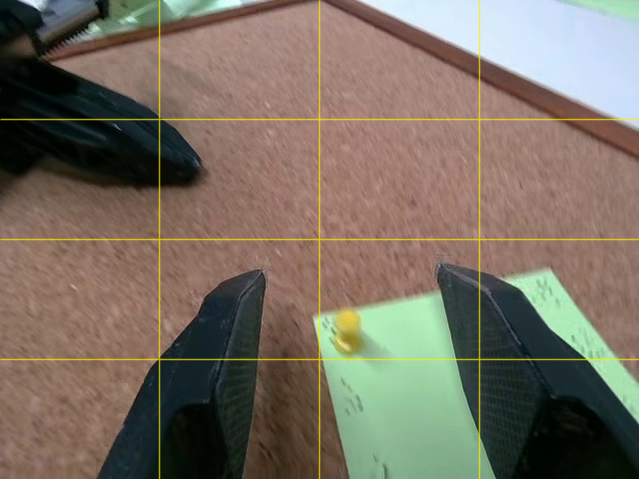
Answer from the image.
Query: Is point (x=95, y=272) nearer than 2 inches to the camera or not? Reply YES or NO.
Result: NO
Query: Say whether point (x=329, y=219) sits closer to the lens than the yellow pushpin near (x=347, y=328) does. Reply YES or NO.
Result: NO
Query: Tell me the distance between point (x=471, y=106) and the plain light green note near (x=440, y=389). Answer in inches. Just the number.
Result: 5.6
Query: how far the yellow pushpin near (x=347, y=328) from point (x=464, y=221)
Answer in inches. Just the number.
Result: 2.6
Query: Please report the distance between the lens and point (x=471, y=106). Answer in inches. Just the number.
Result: 7.4
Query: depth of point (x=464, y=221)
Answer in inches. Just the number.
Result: 5.4
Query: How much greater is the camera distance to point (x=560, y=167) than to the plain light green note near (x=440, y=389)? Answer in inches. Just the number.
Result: 2.3
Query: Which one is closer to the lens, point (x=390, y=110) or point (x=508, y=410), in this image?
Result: point (x=508, y=410)
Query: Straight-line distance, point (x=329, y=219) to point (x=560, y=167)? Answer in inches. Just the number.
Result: 3.8
